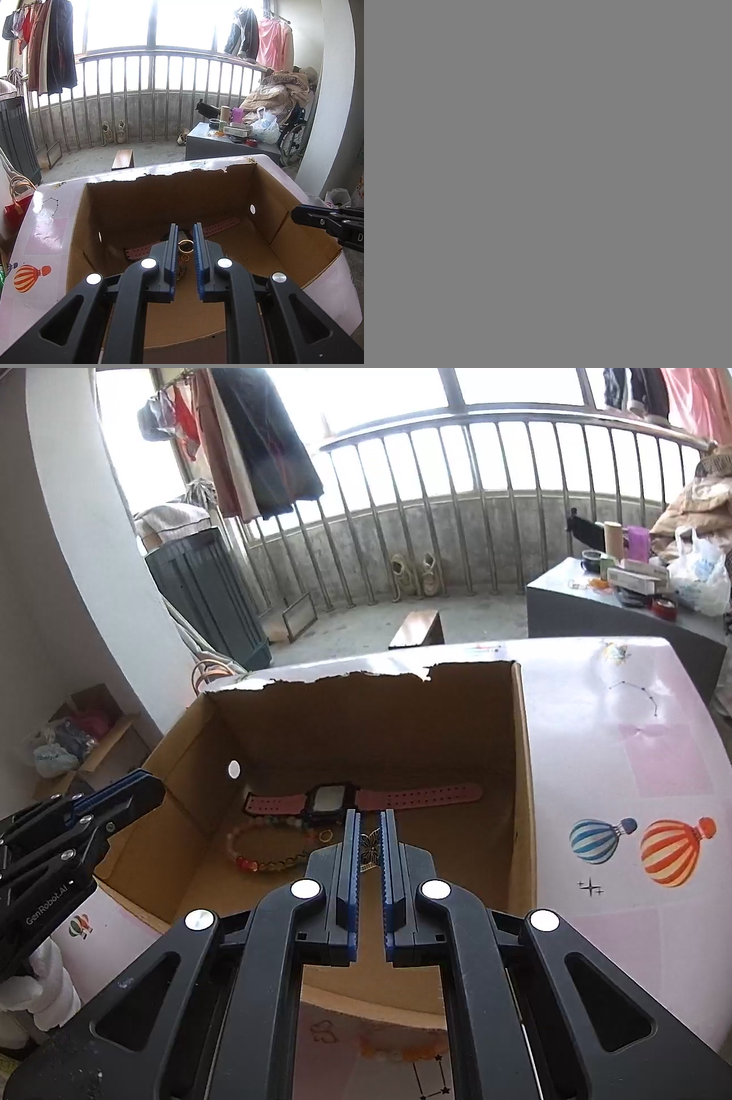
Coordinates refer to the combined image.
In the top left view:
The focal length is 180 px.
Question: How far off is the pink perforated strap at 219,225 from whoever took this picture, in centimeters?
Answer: 31.7

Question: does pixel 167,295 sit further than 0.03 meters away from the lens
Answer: yes

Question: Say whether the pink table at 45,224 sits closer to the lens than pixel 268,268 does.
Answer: no

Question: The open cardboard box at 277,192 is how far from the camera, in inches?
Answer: 9.9

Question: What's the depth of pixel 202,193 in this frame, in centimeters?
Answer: 29.7

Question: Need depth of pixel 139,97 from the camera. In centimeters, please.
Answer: 166.1

